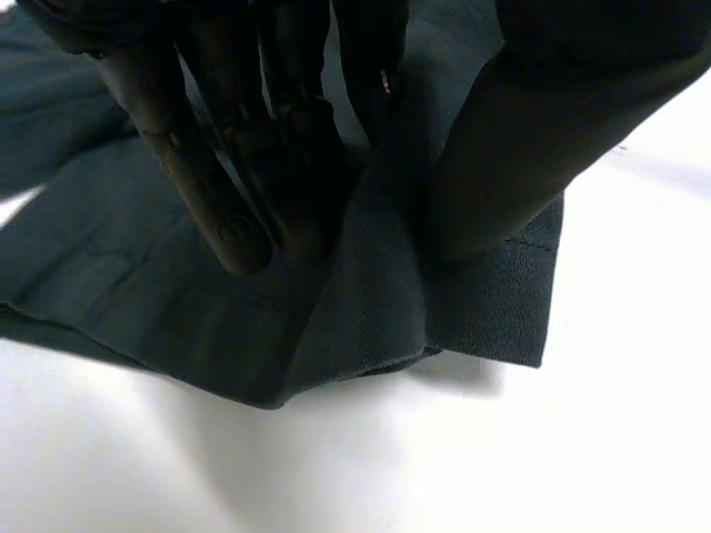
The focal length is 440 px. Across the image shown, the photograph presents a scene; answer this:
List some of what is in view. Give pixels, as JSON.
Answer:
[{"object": "hem", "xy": [489, 312]}]

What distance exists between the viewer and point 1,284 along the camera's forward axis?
21.9 centimetres
